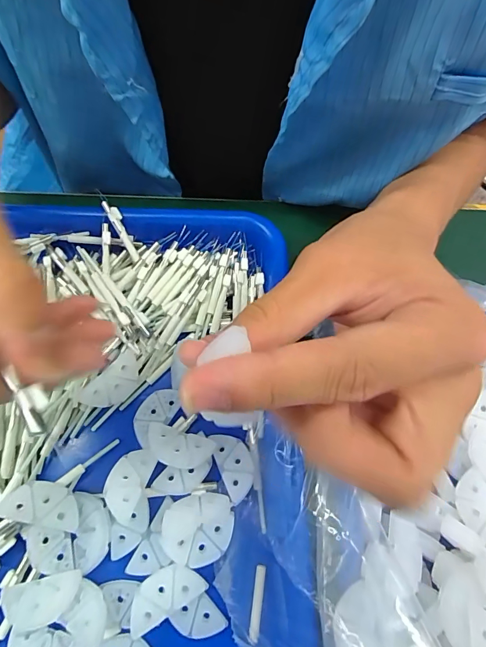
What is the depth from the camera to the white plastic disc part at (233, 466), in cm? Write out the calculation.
Edge pixels: (214, 434), (240, 503)
Real size across the line of sight ≈ 4.2 cm
Apparent size = √((240 - 214)² + (503 - 434)²) = 74 px
Focal length ≈ 380 px
Distance = focal length × real size / apparent size = 380 × 4.2 / 74 = 21.6 cm
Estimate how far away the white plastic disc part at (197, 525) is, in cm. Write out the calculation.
Edge pixels: (197, 492), (197, 568)
Real size across the line of sight ≈ 4.0 cm
Apparent size = 568 - 492 = 76 px
Distance = focal length × real size / apparent size = 380 × 4.0 / 76 = 20.0 cm
